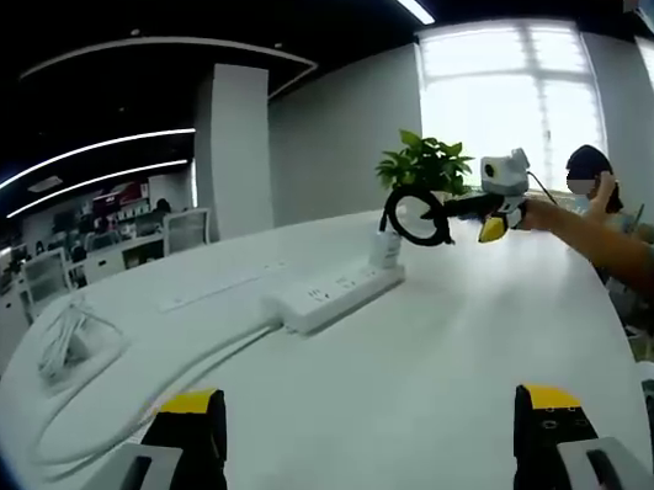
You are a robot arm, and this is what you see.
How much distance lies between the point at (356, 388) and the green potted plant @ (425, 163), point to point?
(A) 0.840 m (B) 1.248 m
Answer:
A
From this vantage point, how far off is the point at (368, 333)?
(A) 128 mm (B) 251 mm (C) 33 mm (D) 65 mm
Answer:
B
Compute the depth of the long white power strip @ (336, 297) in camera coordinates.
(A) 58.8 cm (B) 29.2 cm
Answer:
B
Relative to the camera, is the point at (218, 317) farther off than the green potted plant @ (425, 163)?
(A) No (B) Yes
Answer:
A
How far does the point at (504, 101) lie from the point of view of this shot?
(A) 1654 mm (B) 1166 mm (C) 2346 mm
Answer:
A
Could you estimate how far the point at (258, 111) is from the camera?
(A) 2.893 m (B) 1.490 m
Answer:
A
